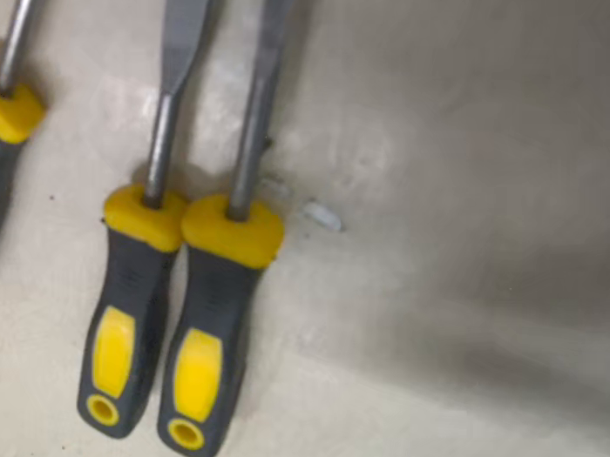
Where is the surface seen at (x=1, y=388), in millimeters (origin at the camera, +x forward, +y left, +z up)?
(160, 91, -46)

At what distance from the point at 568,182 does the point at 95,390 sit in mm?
92

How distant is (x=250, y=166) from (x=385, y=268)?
0.029 m

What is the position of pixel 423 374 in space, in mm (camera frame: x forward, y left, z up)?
(118, -20, -25)

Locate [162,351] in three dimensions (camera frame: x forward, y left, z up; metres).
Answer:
(0.127, 0.032, -0.026)

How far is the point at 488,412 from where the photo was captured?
118 mm

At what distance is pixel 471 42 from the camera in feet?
0.293

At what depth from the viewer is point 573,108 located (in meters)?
0.091

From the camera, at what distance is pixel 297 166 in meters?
0.103

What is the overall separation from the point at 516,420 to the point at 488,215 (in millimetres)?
39

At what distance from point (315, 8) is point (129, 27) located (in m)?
0.031

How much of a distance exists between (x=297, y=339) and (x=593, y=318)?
0.046 metres

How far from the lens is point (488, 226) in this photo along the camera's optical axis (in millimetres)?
101

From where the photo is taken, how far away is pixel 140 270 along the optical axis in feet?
0.351

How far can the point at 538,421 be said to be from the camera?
0.117 metres

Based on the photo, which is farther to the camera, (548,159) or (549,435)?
(549,435)

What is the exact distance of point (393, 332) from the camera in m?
0.115

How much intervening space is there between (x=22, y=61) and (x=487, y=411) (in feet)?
0.344

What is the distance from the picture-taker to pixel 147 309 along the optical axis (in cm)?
11.1
